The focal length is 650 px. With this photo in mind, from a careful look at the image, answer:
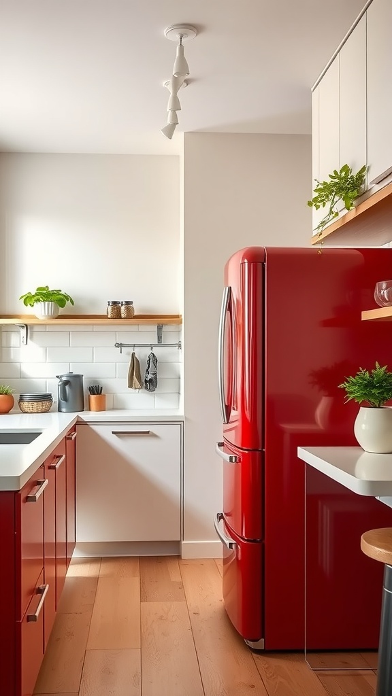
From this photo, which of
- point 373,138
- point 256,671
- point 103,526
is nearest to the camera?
point 373,138

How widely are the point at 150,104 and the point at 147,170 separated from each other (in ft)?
3.01

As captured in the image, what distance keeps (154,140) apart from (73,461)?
205cm

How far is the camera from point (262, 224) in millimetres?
4016

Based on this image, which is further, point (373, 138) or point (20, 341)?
point (20, 341)

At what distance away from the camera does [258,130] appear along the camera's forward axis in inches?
156

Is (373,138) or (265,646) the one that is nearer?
(373,138)

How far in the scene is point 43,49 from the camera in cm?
284

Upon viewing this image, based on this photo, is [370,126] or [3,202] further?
[3,202]

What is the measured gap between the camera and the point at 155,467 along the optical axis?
3938mm

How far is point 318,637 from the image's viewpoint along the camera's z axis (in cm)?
267

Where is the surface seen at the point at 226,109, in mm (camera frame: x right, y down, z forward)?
(171, -1324, 3604)

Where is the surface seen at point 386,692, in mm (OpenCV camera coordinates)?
(567, 1026, 1935)

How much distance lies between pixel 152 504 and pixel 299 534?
137cm

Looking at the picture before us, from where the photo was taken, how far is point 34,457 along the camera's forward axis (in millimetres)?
2223

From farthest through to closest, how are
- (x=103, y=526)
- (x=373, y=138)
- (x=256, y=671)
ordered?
(x=103, y=526), (x=256, y=671), (x=373, y=138)

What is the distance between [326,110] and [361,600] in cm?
202

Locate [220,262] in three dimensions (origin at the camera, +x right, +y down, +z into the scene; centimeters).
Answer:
(15, -53, 399)

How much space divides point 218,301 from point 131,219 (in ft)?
3.04

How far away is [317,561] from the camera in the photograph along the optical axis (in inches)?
105

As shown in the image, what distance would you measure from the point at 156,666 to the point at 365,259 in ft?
6.25

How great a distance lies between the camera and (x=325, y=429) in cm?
276

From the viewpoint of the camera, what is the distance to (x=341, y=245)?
10.9ft
